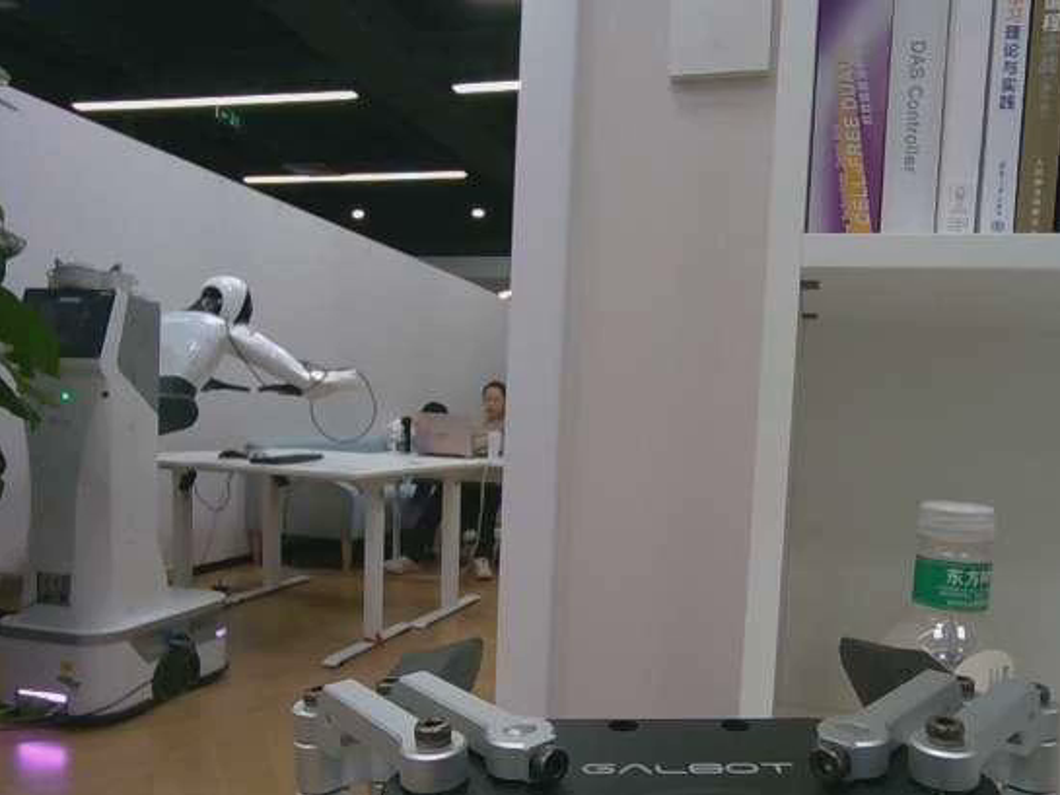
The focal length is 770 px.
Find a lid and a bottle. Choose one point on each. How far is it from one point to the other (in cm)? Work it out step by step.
Lid: pixel (942, 519), depth ~ 41.9 cm
Bottle: pixel (952, 593), depth ~ 41.6 cm
Difference across the image ~ 4.1 cm
Depth difference = 41.9 - 41.6 = 0.3 cm
Straight-line distance = sqrt(difference across the image**2 + depth difference**2) = sqrt(4.1**2 + 0.3**2) = 4.1 cm
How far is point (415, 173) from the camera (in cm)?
655.8
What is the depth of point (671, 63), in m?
0.66
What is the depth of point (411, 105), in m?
5.99
